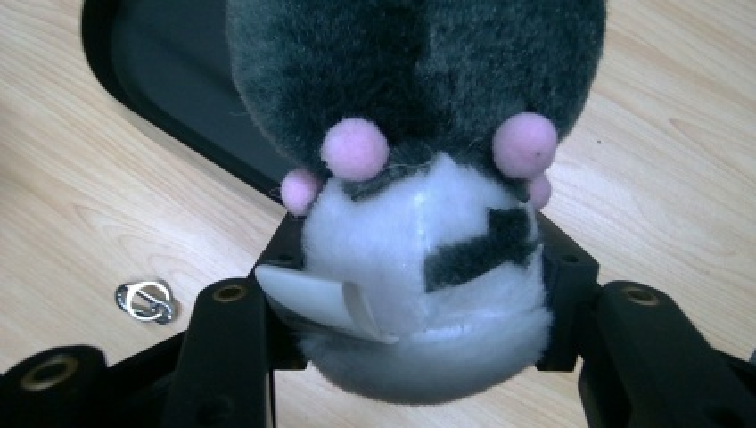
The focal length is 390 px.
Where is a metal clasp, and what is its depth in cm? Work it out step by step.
Pixel: (150, 289)
Endpoints: (144, 282), (144, 320)
Apparent size = 320 - 282 = 38 px
Real size: about 2.8 cm
Depth = focal length * real size / apparent size = 390 * 2.8 / 38 = 28.7 cm
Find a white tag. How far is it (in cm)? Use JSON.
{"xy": [327, 302], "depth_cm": 6.7}
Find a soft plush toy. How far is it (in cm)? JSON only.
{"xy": [412, 95], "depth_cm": 6.6}
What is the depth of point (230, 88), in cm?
30.2
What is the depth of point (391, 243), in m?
0.07
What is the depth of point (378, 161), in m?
0.07
